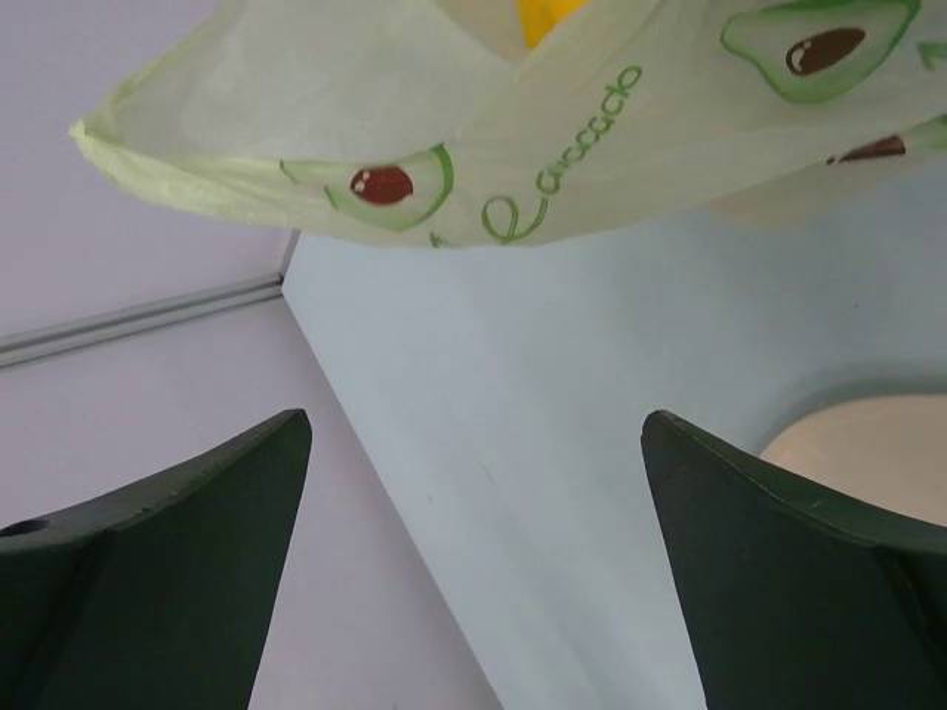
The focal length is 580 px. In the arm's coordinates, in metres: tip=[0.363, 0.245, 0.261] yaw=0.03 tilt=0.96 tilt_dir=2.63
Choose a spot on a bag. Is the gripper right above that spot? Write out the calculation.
Bag: pixel (490, 133)
Going straight down, the gripper lands at: (847, 250)
Error right in the picture ≈ -0.067 m
Error up in the picture ≈ 0.060 m
Picture right, in the arm's axes = (cos(yaw), sin(yaw)) = (cos(0.03), sin(0.03)) = (1.000, 0.030)
Picture up, in the arm's axes = (-sin(yaw), cos(yaw)) = (-0.030, 1.000)
Move = error right × picture right + error up × picture up = -0.067 × (1.000, 0.030) + 0.060 × (-0.030, 1.000) = (-0.069, 0.058) m
Goal = tip + move = (0.363, 0.245) + (-0.069, 0.058) = (0.294, 0.303) m
Length of the move = √((-0.069)² + 0.058²) = 0.090 m
Lined up (within 0.02 m)? 0.090 ≥ 0.02, so no
